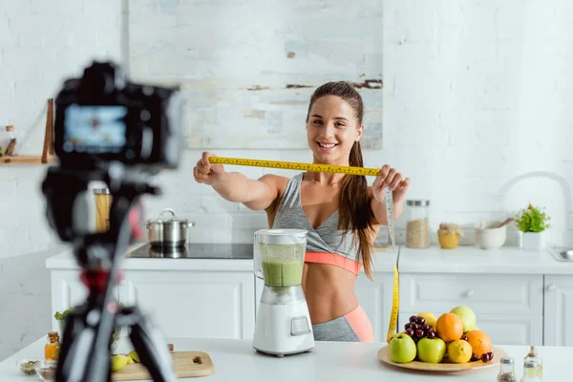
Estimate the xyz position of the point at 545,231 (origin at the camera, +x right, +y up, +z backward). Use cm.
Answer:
(132, -21, -343)

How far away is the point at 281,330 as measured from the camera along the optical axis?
1664mm

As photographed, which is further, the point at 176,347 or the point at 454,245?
the point at 454,245

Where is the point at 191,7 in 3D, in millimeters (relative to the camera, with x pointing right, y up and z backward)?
(-496, 959, -3527)

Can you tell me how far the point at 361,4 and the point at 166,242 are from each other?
1551 mm

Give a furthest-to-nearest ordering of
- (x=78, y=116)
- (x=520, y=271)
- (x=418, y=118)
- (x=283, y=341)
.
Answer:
(x=418, y=118), (x=520, y=271), (x=283, y=341), (x=78, y=116)

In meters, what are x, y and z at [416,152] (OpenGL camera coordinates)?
(0.67, 0.20, -3.49)

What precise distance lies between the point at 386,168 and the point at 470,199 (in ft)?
6.06

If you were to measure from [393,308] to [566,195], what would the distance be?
6.20ft

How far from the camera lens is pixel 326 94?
2.17m

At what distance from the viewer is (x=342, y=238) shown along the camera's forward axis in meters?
2.15

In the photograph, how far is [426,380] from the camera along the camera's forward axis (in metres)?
1.54

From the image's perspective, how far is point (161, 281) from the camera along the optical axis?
122 inches

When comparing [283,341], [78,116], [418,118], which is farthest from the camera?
[418,118]

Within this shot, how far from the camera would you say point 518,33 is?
3.41 m

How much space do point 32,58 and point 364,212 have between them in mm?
2290

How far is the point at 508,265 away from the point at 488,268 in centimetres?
9

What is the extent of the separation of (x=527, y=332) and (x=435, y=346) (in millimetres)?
1593

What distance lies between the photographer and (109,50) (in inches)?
142

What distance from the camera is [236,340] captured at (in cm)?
191

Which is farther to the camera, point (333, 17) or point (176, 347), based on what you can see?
point (333, 17)

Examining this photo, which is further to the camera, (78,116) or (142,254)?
(142,254)

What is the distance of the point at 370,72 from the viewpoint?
3.45m
